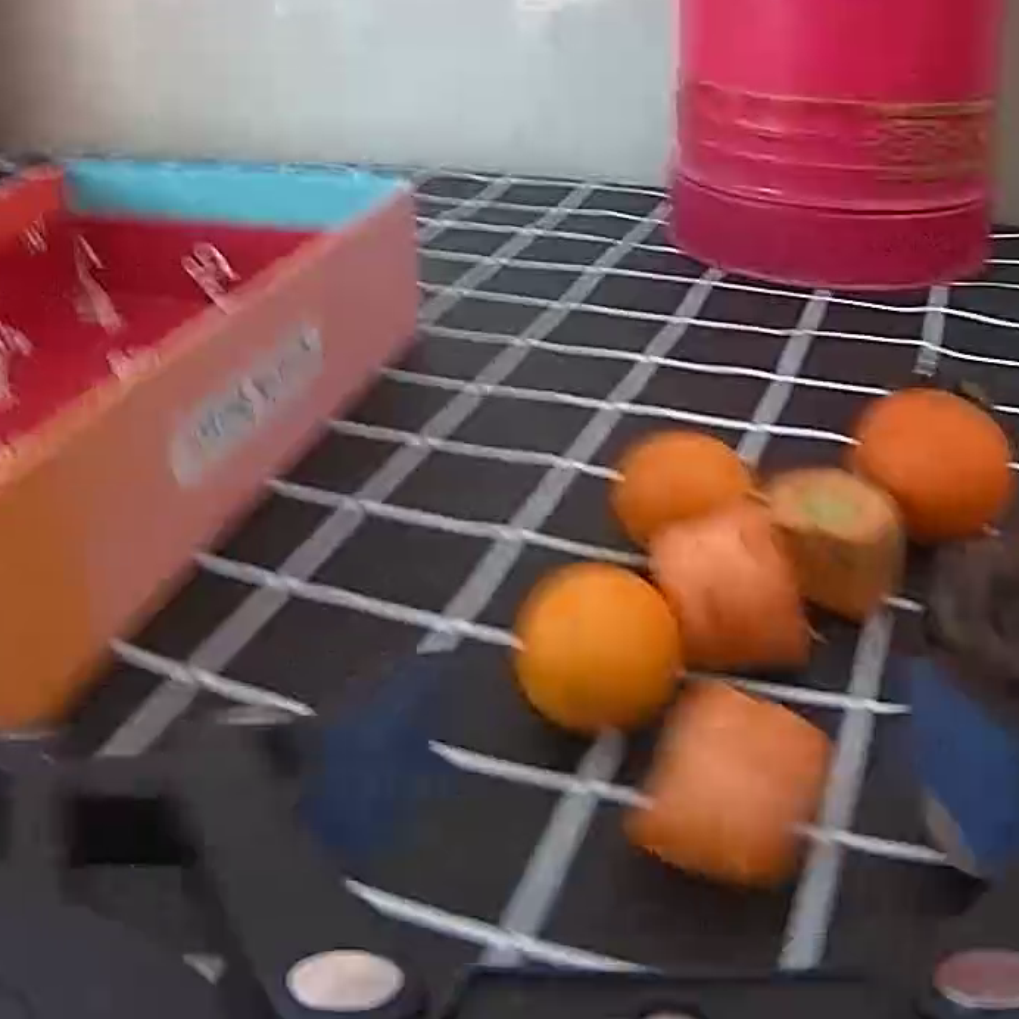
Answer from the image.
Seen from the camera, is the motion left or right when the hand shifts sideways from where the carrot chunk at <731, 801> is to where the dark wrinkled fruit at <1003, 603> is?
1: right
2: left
1
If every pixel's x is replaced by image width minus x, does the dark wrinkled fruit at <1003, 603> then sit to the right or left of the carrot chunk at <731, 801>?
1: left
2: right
1
